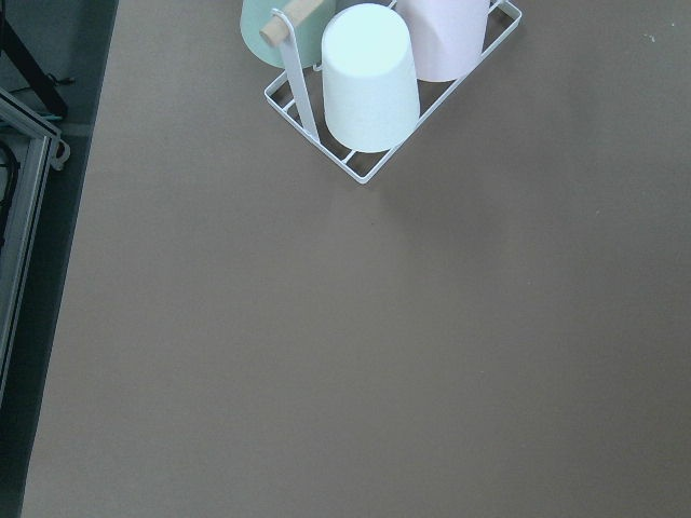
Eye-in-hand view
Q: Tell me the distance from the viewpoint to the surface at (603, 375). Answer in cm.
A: 43 cm
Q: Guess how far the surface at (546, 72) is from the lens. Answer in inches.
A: 19 in
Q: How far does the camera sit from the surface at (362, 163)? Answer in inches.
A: 19 in
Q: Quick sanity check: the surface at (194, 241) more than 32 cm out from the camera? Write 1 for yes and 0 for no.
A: 1
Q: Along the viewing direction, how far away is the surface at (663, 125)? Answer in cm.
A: 46 cm
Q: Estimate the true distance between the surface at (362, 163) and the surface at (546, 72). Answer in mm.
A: 197 mm
